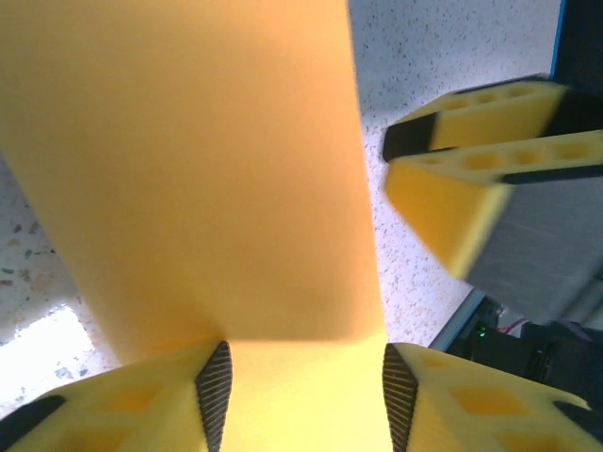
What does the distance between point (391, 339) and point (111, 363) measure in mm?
208

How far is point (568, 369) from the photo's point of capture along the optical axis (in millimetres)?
336

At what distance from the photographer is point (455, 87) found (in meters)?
0.269

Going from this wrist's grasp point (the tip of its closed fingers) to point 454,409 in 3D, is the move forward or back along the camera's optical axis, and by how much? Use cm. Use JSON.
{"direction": "back", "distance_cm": 3.4}

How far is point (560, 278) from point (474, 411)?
6.1cm

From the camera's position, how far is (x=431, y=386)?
6.7cm

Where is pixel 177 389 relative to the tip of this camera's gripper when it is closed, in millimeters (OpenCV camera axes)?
(-24, -4, -27)

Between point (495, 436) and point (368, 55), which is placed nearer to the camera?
point (495, 436)

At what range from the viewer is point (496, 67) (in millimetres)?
324

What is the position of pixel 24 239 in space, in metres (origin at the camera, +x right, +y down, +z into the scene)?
(-0.072, 0.004, 0.094)

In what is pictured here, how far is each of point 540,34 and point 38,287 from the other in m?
0.515

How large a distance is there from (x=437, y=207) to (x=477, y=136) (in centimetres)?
5.2

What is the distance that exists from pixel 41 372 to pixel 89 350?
12mm

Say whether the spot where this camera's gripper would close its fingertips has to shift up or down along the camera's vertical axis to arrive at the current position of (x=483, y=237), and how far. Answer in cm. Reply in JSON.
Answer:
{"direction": "up", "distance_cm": 3.1}

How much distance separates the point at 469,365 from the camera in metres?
0.074

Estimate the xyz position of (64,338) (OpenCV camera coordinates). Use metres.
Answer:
(-0.069, 0.033, 0.106)

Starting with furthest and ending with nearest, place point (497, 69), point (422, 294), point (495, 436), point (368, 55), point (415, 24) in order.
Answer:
point (497, 69) → point (422, 294) → point (415, 24) → point (368, 55) → point (495, 436)

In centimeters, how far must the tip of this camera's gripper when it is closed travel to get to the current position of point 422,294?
23.2

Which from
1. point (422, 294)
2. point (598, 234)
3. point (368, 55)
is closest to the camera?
point (598, 234)

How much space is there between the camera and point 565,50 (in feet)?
1.690

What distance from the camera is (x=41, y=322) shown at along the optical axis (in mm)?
101

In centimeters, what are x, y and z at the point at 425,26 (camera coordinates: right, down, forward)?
(7.5, -12.1, 22.1)

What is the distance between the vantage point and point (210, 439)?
8.5 centimetres

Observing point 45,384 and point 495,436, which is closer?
point 495,436

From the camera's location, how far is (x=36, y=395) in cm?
10.4

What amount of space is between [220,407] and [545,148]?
0.113 metres

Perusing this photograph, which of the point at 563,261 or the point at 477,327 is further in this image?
the point at 477,327
